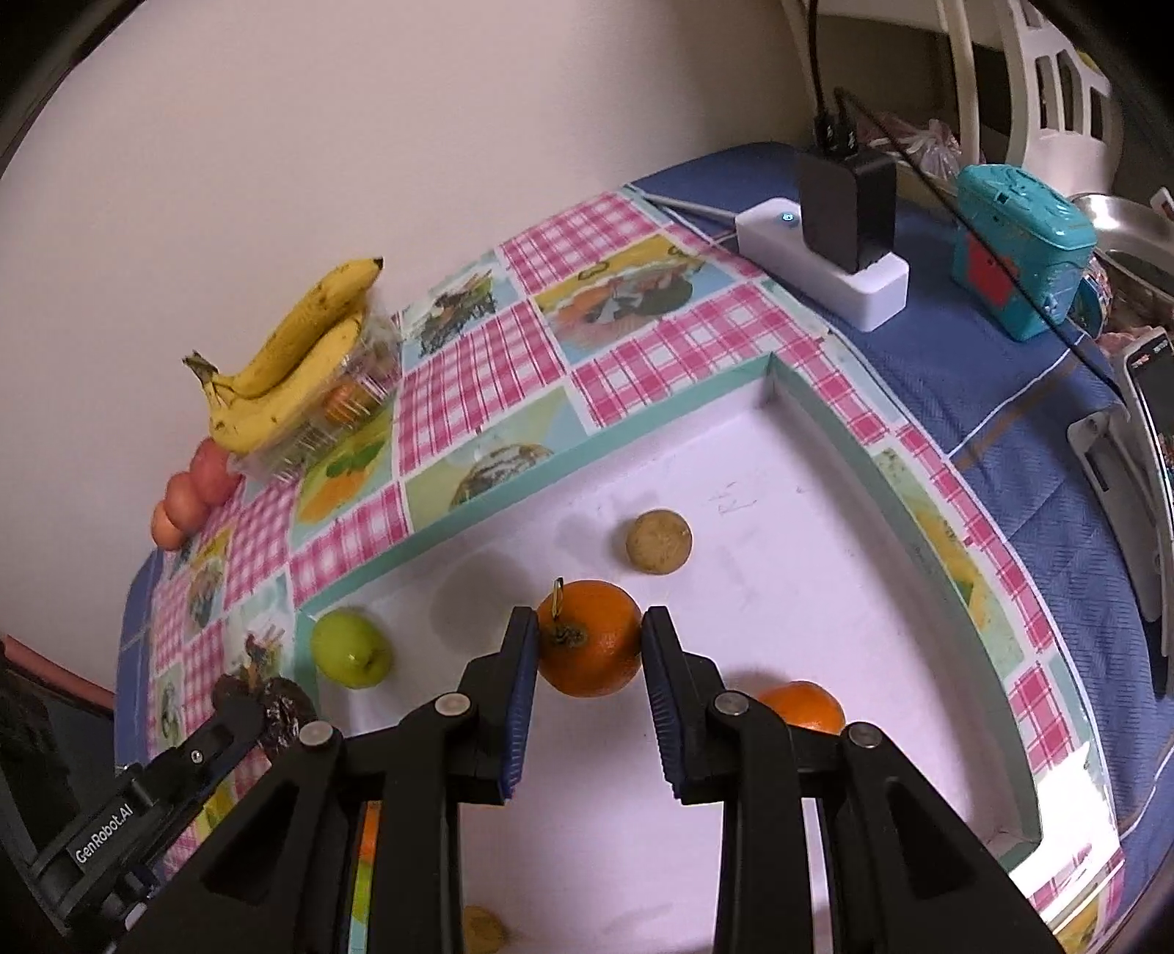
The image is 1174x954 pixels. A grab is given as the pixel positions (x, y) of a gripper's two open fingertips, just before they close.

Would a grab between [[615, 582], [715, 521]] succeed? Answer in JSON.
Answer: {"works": true}

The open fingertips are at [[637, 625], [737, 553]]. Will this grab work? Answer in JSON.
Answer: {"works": false, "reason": "slips"}

